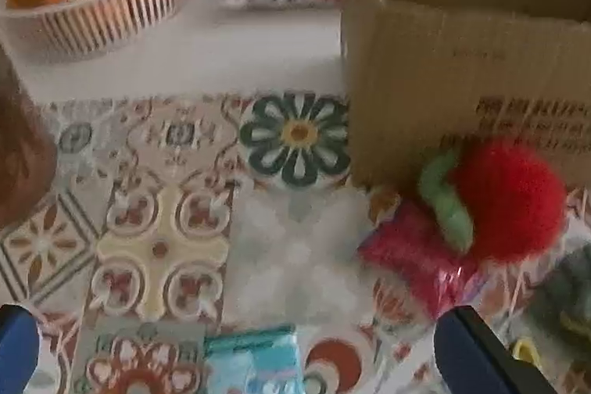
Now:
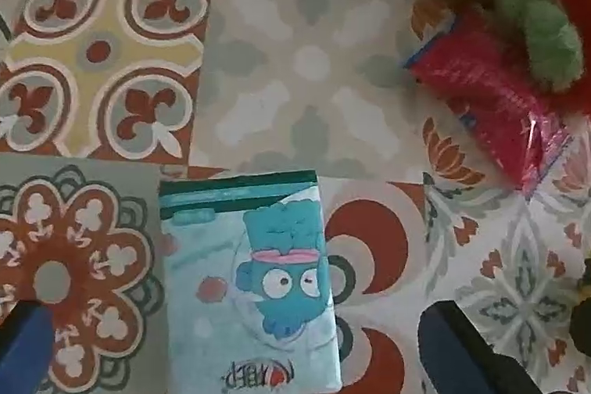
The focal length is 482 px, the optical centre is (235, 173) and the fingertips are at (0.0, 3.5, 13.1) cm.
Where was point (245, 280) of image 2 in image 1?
[252, 388]
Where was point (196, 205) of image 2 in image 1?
[223, 348]
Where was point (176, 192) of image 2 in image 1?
[212, 341]
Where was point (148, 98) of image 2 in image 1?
[194, 281]
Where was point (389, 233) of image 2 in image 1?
[349, 358]
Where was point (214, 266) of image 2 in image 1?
[234, 381]
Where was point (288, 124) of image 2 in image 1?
[282, 295]
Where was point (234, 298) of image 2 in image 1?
out of view
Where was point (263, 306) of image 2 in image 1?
out of view
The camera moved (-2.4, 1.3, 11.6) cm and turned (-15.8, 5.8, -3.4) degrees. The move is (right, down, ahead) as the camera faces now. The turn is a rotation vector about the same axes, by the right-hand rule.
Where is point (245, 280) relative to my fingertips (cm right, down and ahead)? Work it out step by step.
Match in image 1: (252, 388)
Lens distortion: large, but it has little effect on this depth
With the camera's turn undone = (252, 388) rotated by (15.8, -5.8, 3.4) degrees = (195, 242)
Shift in x = 195 - 245 = -50 px
Pixels from centre = 195 - 235 = -40 px
Depth = (focal length * move right - pixels from centre * move ahead) / shift = (482 * (-2.4) - (-40) * 11.6) / (-50) = (-1156.8 - (-464)) / (-50) = -692.8 / (-50) = 13.9 cm
Right of the camera = (x - centre x) * depth / focal length = (245 - 235) * 13.9 / 482 = 0.3 cm
Down from the camera = (y - centre y) * depth / focal length = (280 - 173) * 13.9 / 482 = 3.1 cm
From the fingertips = (right, down, depth) - fingertips = (0.3, 3.1, 13.9) - (0.0, 3.5, 13.1) = (0.3, -0.4, 0.8) cm
Between the fingers? maybe
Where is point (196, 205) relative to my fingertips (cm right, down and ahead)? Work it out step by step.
Match in image 1: (223, 348)
Lens distortion: too large to triangulate
Estimated depth ~ 15.0 cm
Right of the camera = (x - centre x) * depth / focal length = (196 - 235) * 15.0 / 482 = -1.2 cm
Down from the camera = (y - centre y) * depth / focal length = (205 - 173) * 15.0 / 482 = 1.0 cm
From the fingertips = (right, down, depth) - fingertips = (-1.2, 1.0, 15.0) - (0.0, 3.5, 13.1) = (-1.2, -2.5, 1.9) cm
Between the fingers? no
